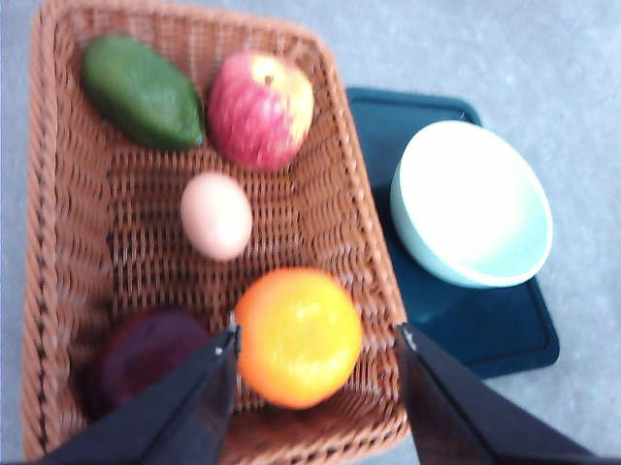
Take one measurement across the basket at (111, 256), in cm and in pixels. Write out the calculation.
True size: about 19.6 cm
Opposite edges: (28, 228), (382, 235)
Size in pixels = sqrt((382 - 28)^2 + (235 - 228)^2) = 354 px
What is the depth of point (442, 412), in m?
0.09
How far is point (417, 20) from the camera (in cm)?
50.6
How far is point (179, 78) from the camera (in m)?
0.28
